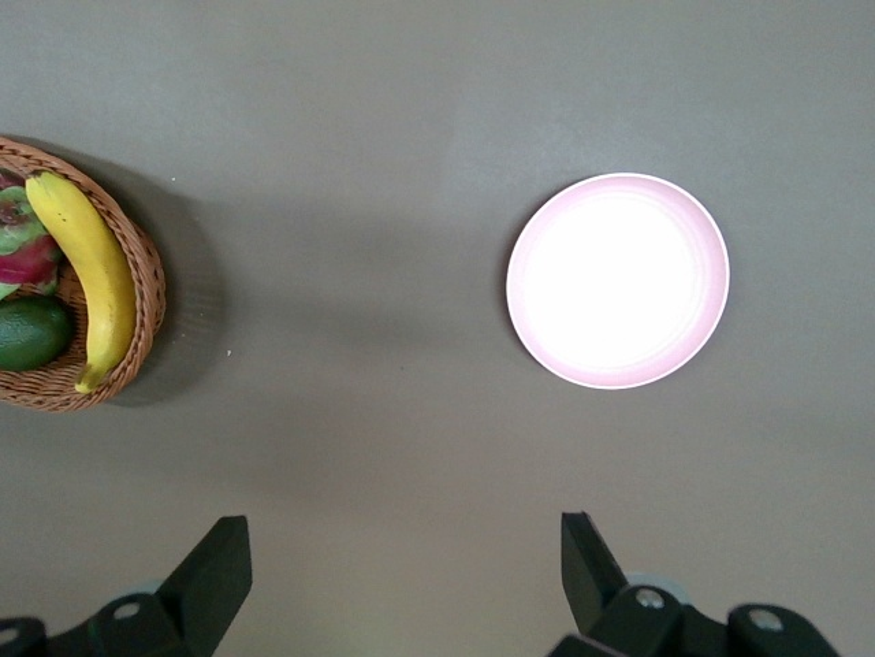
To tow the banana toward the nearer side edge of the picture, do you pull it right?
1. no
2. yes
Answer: 1. no
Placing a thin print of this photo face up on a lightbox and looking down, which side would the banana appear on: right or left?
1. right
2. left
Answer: 2. left
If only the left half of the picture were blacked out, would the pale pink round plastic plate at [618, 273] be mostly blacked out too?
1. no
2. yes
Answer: 1. no
